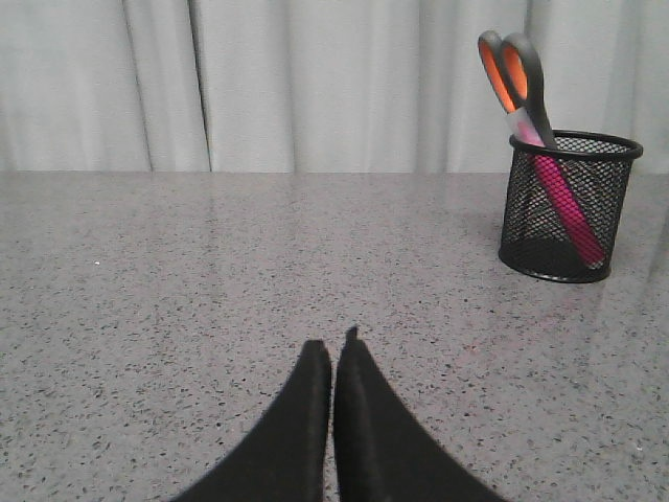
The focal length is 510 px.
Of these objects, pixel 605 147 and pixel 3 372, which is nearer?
pixel 3 372

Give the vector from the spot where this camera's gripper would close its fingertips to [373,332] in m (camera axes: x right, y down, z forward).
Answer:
(0.023, 0.028, 0.192)

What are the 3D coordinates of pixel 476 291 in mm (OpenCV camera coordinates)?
(98, 43, 361)

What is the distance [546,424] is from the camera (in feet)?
0.785

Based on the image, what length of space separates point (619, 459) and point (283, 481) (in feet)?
0.694

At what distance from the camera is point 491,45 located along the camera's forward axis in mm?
385

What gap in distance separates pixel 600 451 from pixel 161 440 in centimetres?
18.9

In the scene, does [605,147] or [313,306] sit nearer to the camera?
[313,306]

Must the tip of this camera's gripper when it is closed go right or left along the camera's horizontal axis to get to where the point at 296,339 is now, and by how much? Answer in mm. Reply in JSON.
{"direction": "left", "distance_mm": 22}

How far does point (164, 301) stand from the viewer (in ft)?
1.109

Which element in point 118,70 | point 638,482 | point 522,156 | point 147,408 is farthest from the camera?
point 118,70

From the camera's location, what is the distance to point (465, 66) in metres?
0.626

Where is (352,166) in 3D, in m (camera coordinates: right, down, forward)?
(0.023, -0.083, 0.670)

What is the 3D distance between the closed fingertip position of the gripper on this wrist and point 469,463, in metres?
0.132

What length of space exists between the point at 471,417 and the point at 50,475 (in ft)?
0.593

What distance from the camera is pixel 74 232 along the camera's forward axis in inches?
17.62

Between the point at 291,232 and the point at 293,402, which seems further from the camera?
the point at 291,232

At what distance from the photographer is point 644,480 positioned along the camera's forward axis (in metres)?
0.209

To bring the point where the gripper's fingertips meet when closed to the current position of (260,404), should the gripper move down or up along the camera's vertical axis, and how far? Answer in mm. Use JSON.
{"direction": "down", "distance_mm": 50}

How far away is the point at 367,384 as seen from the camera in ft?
0.299

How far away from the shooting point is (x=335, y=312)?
0.329m

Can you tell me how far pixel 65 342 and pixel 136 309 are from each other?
46mm

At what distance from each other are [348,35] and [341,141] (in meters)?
0.127

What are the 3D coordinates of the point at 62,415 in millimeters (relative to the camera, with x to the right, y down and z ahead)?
(-125, 85, 239)

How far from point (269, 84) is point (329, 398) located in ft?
1.862

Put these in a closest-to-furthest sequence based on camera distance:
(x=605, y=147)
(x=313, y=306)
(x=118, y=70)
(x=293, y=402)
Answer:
(x=293, y=402), (x=313, y=306), (x=605, y=147), (x=118, y=70)

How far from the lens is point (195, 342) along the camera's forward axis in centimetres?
29.5
